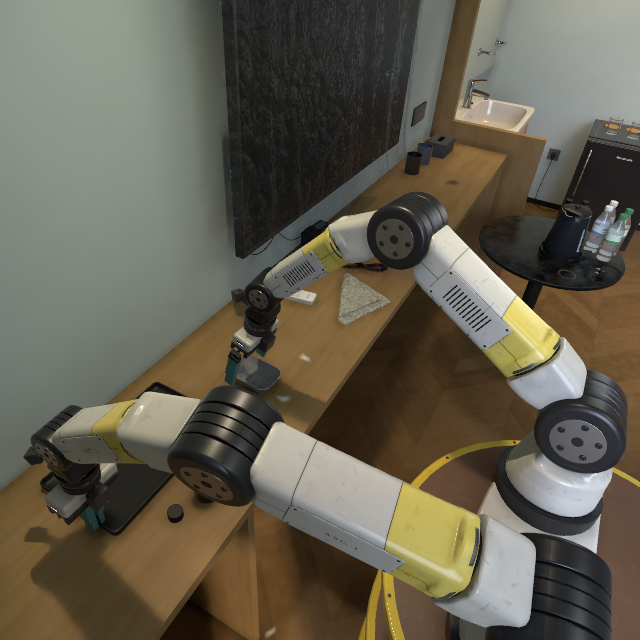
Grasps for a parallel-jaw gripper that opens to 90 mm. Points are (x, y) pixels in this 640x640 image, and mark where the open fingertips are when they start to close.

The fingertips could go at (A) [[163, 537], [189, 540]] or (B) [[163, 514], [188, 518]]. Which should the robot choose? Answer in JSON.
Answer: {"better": "B", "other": "misses"}

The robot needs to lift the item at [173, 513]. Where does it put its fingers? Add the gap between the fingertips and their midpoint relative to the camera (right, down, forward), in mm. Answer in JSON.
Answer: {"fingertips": [[162, 520], [189, 510]], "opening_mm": 51, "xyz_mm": [-278, 377, 961]}

